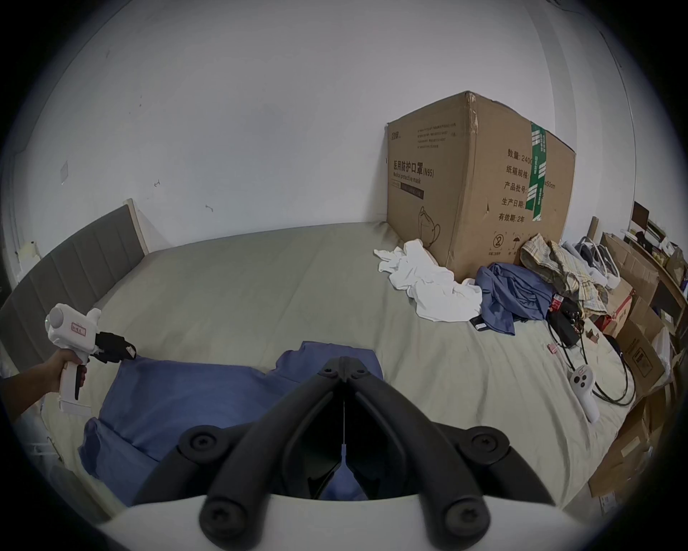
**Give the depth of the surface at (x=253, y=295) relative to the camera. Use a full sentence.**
The depth of the surface at (x=253, y=295) is 50.2 centimetres.

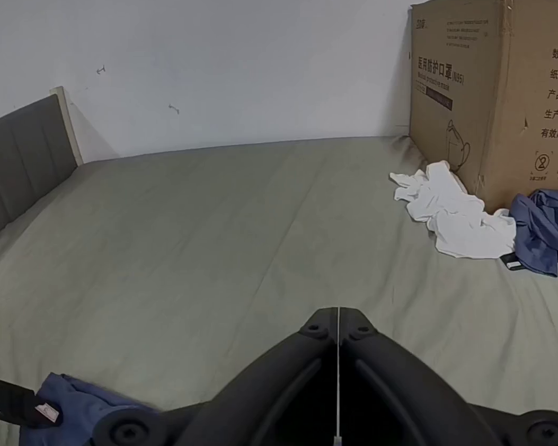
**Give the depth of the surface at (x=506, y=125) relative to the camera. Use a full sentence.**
The depth of the surface at (x=506, y=125) is 42.7 centimetres.

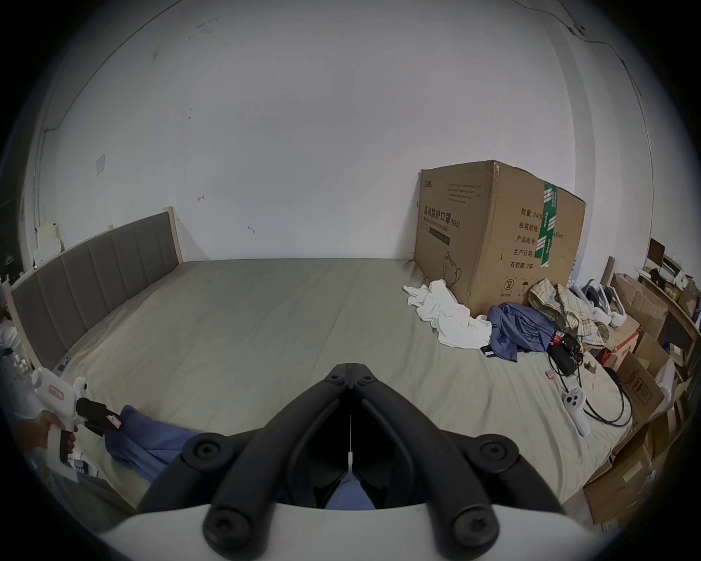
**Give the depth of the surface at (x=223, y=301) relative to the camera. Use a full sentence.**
The depth of the surface at (x=223, y=301) is 67.7 centimetres.

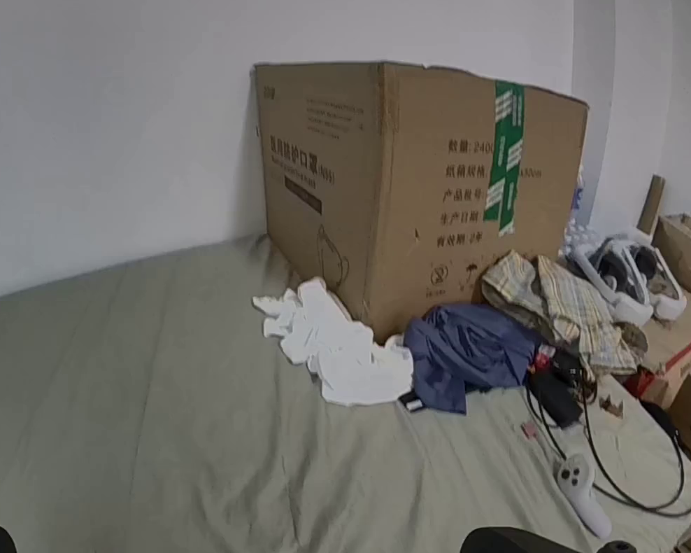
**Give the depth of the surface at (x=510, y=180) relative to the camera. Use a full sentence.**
The depth of the surface at (x=510, y=180) is 71.3 centimetres.

